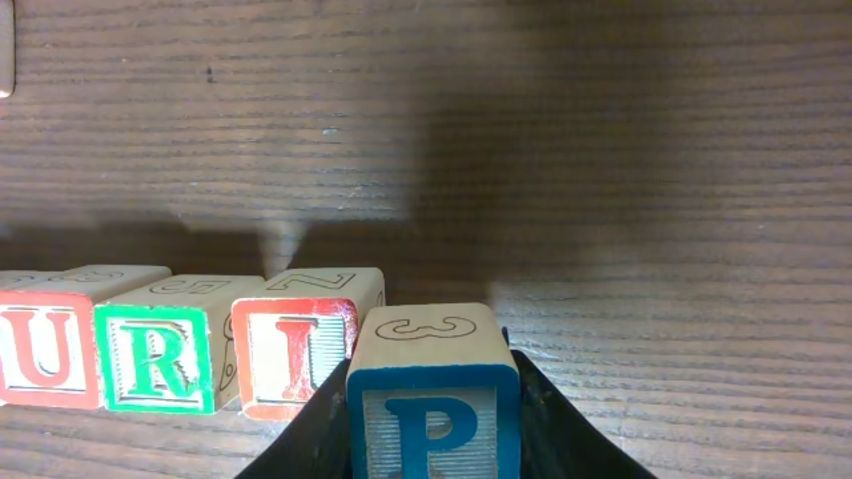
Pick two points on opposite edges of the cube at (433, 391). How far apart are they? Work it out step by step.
Real size: about 3.1 cm
Opposite edges: (346, 391), (519, 391)
Size in the image = 519 - 346 = 173 px
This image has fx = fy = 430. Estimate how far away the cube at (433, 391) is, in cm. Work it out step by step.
Depth = focal length * real size / size in the image = 430 * 3.1 / 173 = 7.7 cm
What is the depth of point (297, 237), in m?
0.126
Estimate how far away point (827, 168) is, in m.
0.108
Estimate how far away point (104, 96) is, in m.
0.127
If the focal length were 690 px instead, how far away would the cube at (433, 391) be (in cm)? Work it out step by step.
Depth = focal length * real size / size in the image = 690 * 3.1 / 173 = 12.4 cm
